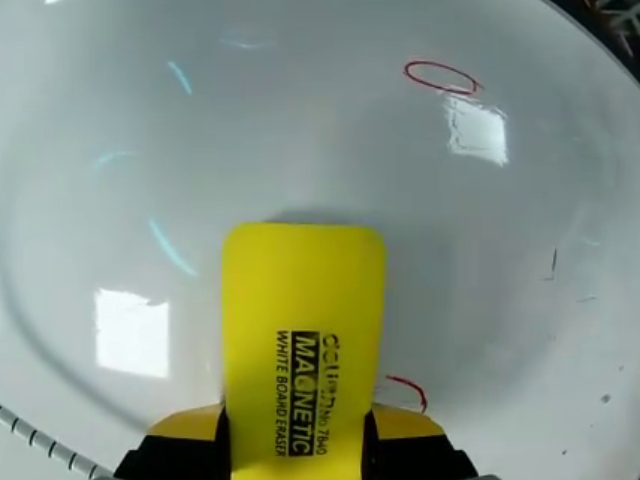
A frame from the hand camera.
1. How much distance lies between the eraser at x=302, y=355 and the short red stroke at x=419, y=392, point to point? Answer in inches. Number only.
2.7
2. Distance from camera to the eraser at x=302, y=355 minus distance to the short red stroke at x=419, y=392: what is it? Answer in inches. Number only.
-1.5
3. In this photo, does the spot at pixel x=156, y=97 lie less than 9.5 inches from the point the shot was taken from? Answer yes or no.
yes
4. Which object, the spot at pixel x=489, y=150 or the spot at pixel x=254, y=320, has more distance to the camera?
spot at pixel x=489, y=150
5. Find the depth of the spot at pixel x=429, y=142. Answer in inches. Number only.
5.1
